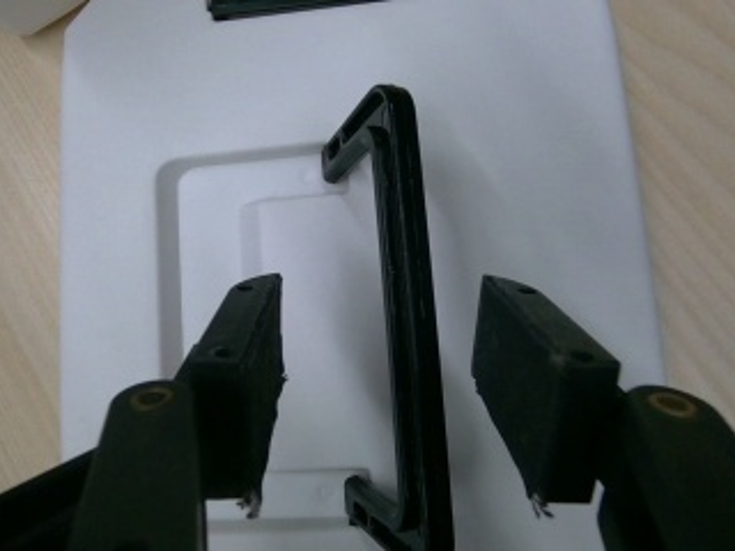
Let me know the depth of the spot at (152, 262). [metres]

0.15 metres.

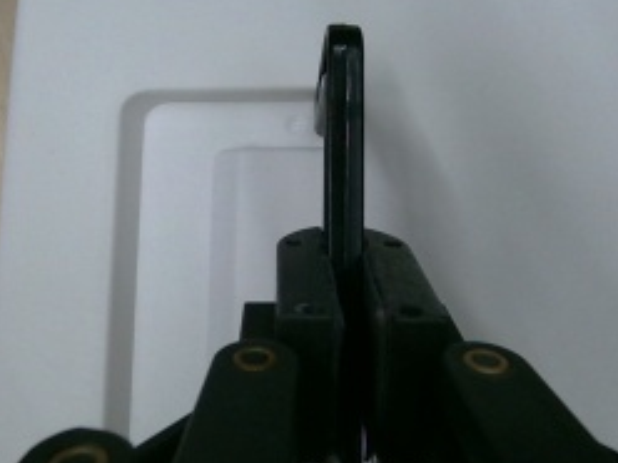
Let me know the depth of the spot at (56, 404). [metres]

0.12 metres.

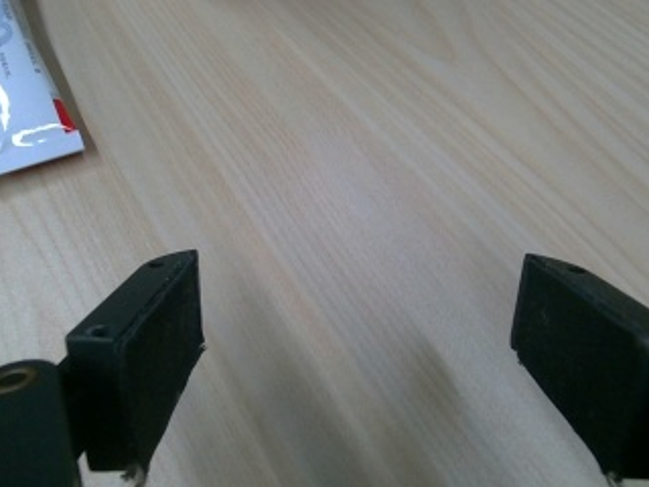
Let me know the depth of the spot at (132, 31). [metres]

0.17 metres.

